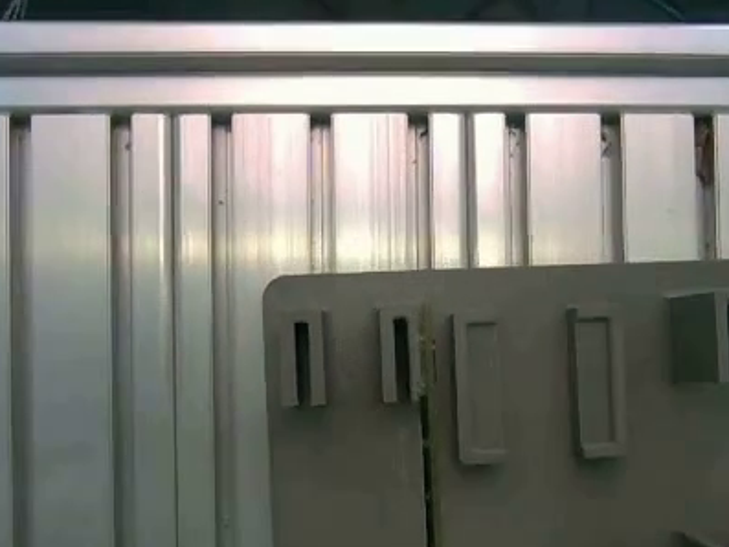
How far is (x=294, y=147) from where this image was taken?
300 millimetres

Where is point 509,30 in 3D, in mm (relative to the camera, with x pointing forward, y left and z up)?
(303, -59, 99)

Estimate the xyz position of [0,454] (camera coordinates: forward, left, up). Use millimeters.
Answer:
(285, 144, -72)

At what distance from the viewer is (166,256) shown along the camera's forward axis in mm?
296

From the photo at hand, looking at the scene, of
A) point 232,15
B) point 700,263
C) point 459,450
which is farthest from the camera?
point 232,15

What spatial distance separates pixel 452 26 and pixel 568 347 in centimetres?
13.8

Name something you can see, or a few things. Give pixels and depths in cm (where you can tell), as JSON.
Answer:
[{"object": "ram", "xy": [430, 452]}, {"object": "grey holder plate", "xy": [538, 507], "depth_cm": 27.7}]

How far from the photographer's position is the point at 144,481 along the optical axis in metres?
0.286

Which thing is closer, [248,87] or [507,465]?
[507,465]

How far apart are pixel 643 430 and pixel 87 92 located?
25.9cm

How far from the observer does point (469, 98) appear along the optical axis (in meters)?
0.301

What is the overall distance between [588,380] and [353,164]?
126 millimetres

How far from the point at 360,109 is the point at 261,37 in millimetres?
49

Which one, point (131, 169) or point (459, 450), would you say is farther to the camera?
point (131, 169)

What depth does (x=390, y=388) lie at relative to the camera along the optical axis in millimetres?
266

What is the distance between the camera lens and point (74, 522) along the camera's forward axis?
28.3 cm

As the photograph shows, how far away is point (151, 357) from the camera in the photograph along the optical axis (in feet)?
0.955

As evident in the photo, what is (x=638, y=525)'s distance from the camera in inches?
10.88
